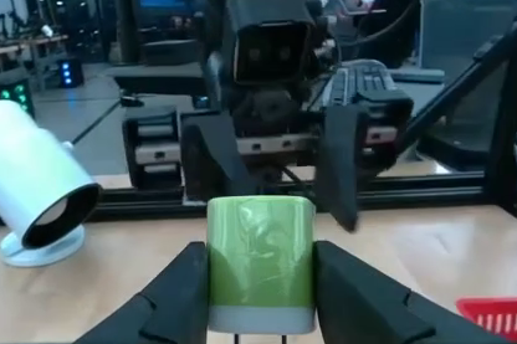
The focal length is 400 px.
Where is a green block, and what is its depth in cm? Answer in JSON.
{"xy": [261, 260], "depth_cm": 10.0}
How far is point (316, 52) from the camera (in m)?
0.24
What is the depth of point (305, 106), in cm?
26.1
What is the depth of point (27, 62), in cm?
483.8
